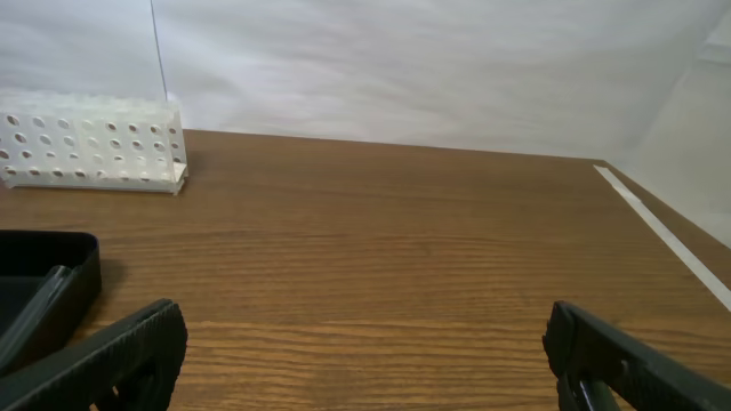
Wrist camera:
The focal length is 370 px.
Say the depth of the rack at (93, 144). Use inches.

It's 15.6 inches away.

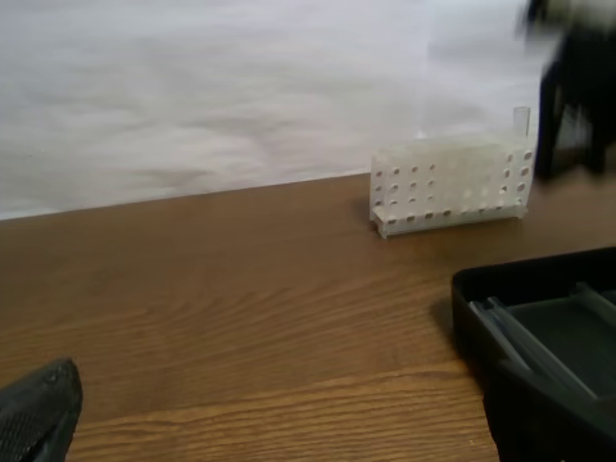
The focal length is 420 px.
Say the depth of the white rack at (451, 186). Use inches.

It's 18.8 inches away.

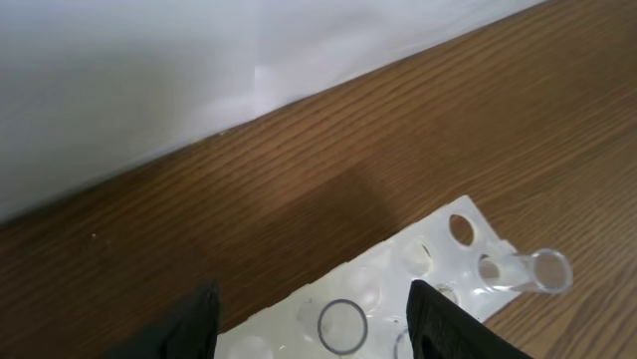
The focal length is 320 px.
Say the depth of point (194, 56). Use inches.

It's 7.7 inches away.

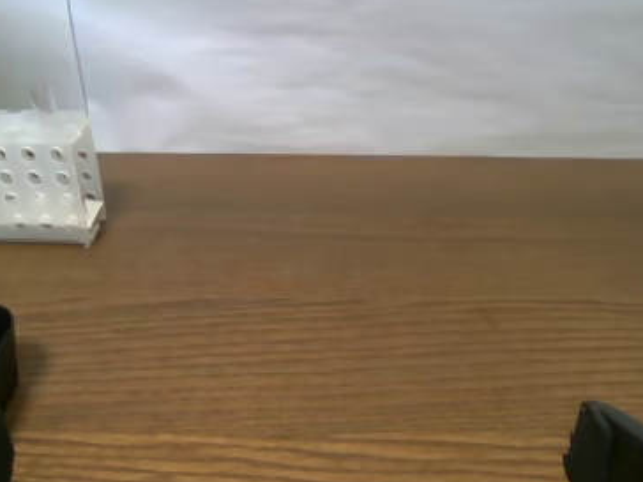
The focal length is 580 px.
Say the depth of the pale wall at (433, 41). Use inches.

It's 22.8 inches away.

